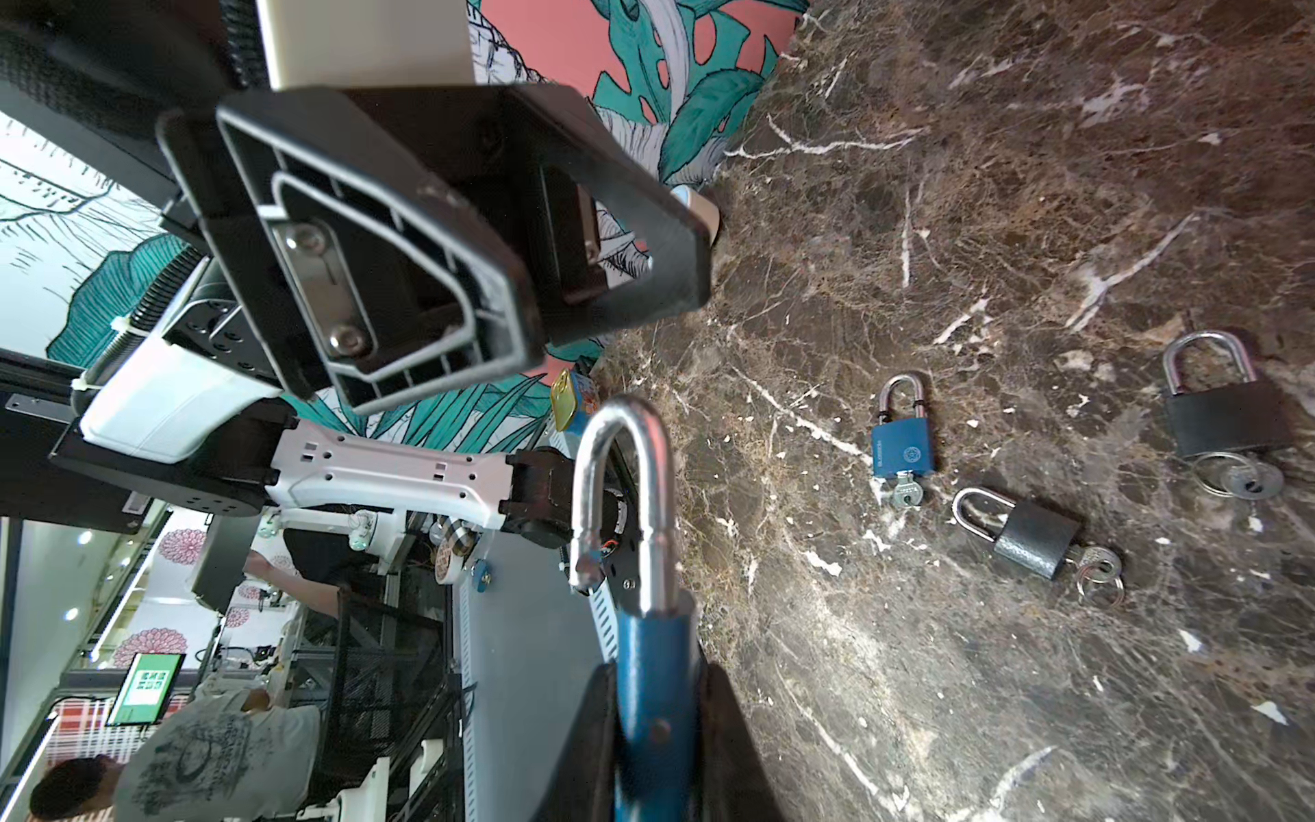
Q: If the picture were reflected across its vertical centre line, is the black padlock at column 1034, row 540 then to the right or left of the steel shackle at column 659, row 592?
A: Left.
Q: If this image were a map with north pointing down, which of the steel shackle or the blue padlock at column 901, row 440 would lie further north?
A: The steel shackle.
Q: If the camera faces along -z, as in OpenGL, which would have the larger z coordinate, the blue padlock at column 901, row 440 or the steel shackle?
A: The steel shackle.
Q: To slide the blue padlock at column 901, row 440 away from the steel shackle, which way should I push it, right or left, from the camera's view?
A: Right.
